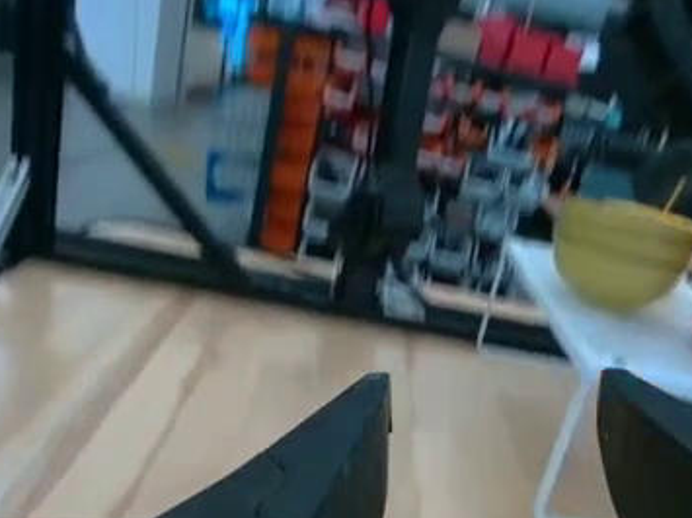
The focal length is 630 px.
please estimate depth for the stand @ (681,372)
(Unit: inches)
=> About 16.2 in.
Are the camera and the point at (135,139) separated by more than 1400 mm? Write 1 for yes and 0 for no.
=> 0
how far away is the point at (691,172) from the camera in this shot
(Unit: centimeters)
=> I'd estimate 37.4 cm.
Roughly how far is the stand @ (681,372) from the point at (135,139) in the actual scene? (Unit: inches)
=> Estimated: 23.6 in.
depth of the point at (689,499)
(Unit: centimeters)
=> The depth is 6.8 cm.
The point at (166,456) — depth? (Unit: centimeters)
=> Around 45.4 cm.
